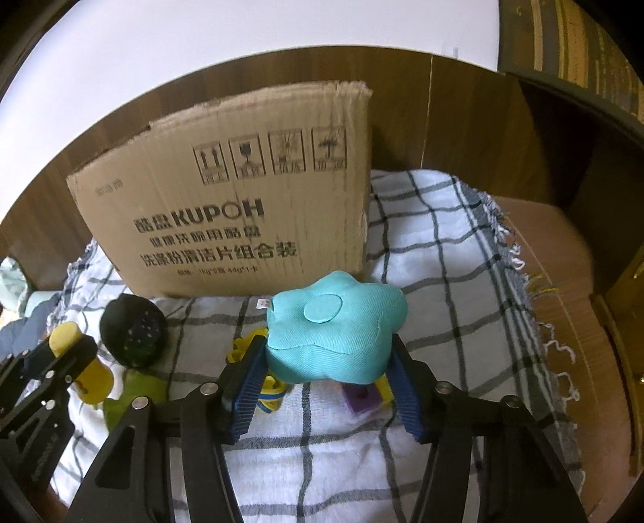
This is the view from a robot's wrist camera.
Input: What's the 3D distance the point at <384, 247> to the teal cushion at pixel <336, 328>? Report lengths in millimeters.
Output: 141 mm
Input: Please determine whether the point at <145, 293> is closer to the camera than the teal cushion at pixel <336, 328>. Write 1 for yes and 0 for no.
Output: 0
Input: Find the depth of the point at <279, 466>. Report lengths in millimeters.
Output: 117 mm
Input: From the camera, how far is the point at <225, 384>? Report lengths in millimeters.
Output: 75 mm
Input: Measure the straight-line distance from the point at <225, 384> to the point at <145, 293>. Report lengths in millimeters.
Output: 192 mm
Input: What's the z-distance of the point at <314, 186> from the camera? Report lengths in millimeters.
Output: 128 mm
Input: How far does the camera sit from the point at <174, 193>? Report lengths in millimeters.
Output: 125 mm
